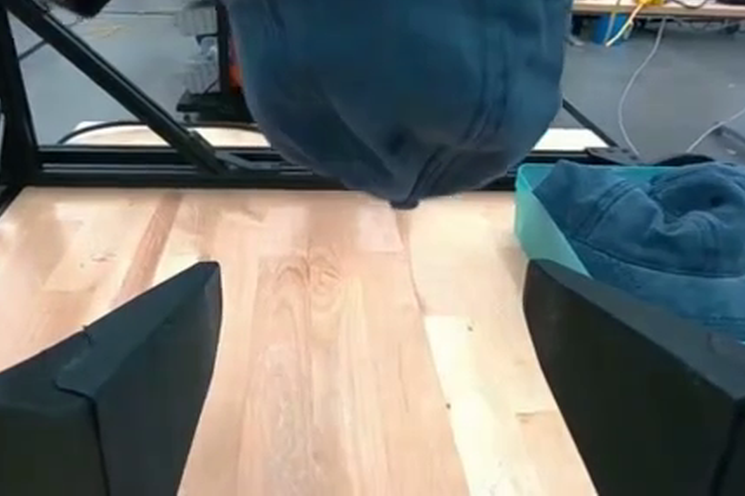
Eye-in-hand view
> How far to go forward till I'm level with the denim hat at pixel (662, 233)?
11.5 inches along the approach axis.
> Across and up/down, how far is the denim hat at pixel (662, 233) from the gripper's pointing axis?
Go 10.0 inches right and 5.0 inches down.
